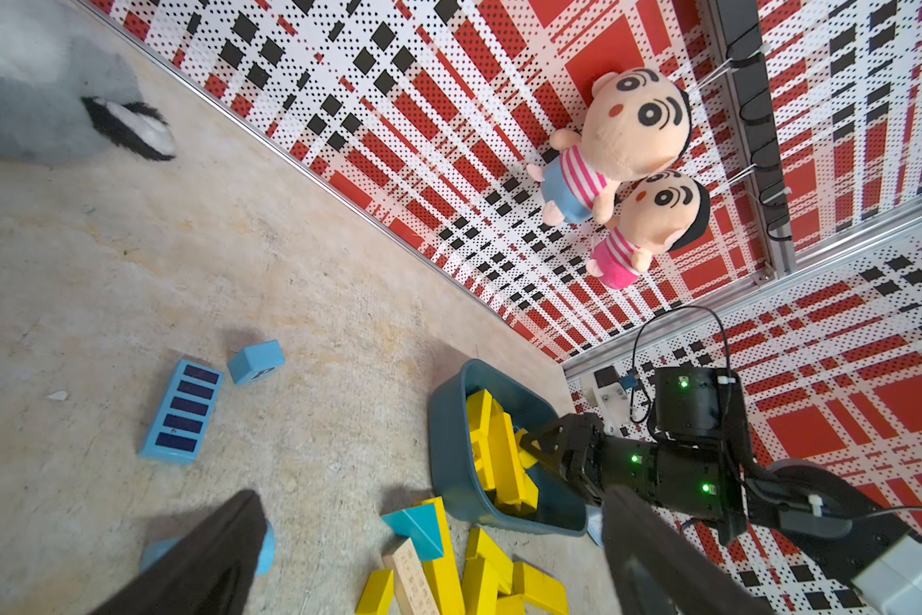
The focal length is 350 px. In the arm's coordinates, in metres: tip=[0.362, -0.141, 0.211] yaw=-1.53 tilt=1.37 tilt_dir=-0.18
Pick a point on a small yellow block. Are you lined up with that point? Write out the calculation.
Small yellow block: at (378, 595)
Spot straight below the gripper: (164, 603)
Error right in the image: about 0.132 m
Error up in the image: about 0.015 m
Image right, in the arm's axes = (cos(yaw), sin(yaw)) = (cos(-1.53), sin(-1.53)) = (0.041, -0.999)
Image up, in the arm's axes = (-sin(yaw), cos(yaw)) = (0.999, 0.041)
Move = error right * image right + error up * image up = 0.132 * (0.041, -0.999) + 0.015 * (0.999, 0.041) = (0.020, -0.131) m
Target = tip + move = (0.362, -0.141) + (0.020, -0.131) = (0.382, -0.272) m
Length of the move = sqrt(0.020^2 + (-0.131)^2) = 0.133 m
Lined up (within 0.02 m)? 0.133 >= 0.02, so no
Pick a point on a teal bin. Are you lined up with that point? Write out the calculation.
Teal bin: at (458, 484)
Spot straight below the gripper: (164, 603)
Error right in the image: about 0.199 m
Error up in the image: about 0.100 m
Image right, in the arm's axes = (cos(yaw), sin(yaw)) = (cos(-1.53), sin(-1.53)) = (0.041, -0.999)
Image up, in the arm's axes = (-sin(yaw), cos(yaw)) = (0.999, 0.041)
Move = error right * image right + error up * image up = 0.199 * (0.041, -0.999) + 0.100 * (0.999, 0.041) = (0.108, -0.195) m
Target = tip + move = (0.362, -0.141) + (0.108, -0.195) = (0.470, -0.336) m
Length of the move = sqrt(0.108^2 + (-0.195)^2) = 0.223 m
Lined up (within 0.02 m)? 0.223 >= 0.02, so no
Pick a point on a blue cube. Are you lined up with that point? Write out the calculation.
Blue cube: at (259, 359)
Spot straight below the gripper: (164, 603)
Error right in the image: about -0.011 m, ignoring height (the point only appears right of the landing spot because of the viewpoint)
Error up in the image: about 0.132 m
Image right, in the arm's axes = (cos(yaw), sin(yaw)) = (cos(-1.53), sin(-1.53)) = (0.041, -0.999)
Image up, in the arm's axes = (-sin(yaw), cos(yaw)) = (0.999, 0.041)
Move = error right * image right + error up * image up = -0.011 * (0.041, -0.999) + 0.132 * (0.999, 0.041) = (0.131, 0.016) m
Target = tip + move = (0.362, -0.141) + (0.131, 0.016) = (0.493, -0.125) m
Length of the move = sqrt(0.131^2 + 0.016^2) = 0.132 m
Lined up (within 0.02 m)? 0.132 >= 0.02, so no
